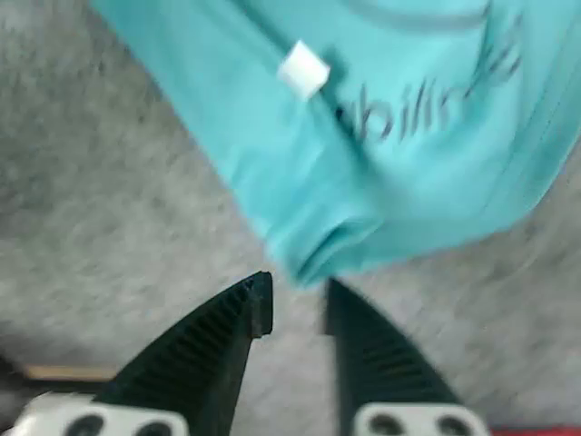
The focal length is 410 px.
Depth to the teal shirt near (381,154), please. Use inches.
about 6.5 in

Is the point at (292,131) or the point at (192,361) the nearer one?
the point at (192,361)

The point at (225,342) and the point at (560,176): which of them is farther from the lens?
the point at (560,176)

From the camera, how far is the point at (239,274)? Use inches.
about 7.7 in

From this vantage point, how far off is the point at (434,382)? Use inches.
about 3.4 in

